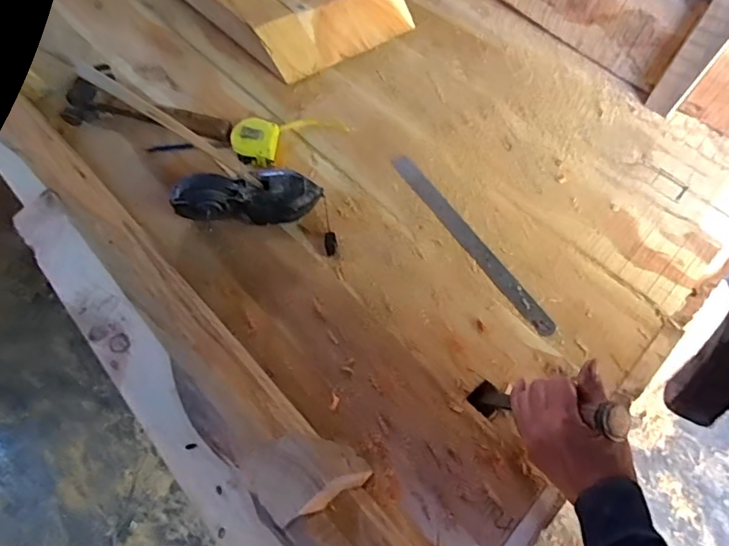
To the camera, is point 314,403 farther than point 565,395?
Yes

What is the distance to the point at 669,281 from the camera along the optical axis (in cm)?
71.0

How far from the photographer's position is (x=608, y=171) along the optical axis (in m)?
0.782

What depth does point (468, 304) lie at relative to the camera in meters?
0.679

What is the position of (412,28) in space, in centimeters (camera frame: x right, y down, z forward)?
(8.4, -43.1, 90.9)

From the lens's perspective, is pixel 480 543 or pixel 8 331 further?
pixel 8 331

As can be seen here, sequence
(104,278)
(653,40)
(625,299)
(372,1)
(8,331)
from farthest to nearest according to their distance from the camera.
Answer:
(8,331)
(372,1)
(653,40)
(625,299)
(104,278)

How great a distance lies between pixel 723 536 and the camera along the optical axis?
1.170 meters

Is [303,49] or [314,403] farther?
[303,49]

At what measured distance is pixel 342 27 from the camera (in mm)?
865

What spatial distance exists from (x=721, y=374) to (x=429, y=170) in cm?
47.0

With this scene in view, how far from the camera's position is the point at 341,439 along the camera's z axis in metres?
0.601

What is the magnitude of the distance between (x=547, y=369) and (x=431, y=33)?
620 mm

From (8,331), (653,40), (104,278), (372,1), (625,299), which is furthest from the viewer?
(8,331)

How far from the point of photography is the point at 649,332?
679 millimetres

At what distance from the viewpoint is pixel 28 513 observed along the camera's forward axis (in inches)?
54.44

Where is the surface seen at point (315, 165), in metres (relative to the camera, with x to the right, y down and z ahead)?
(-0.074, -0.162, 0.777)

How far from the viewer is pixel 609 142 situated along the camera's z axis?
2.645 ft

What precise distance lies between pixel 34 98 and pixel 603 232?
897 millimetres

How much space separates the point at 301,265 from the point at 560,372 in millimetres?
362

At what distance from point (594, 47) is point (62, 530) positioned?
1639mm

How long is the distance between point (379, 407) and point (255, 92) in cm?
54.6

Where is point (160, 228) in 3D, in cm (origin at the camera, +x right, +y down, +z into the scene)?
(-28.7, -6.2, 72.5)
